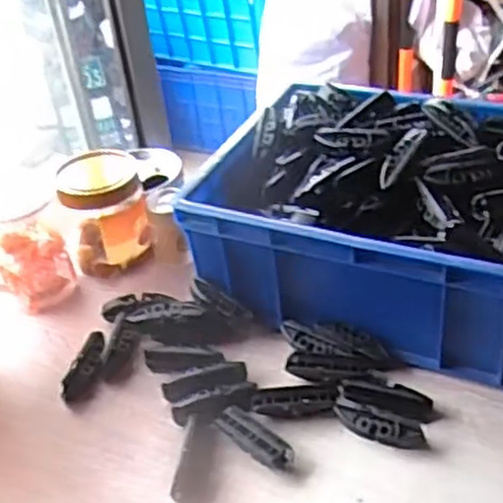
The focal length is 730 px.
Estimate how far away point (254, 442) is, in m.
0.552
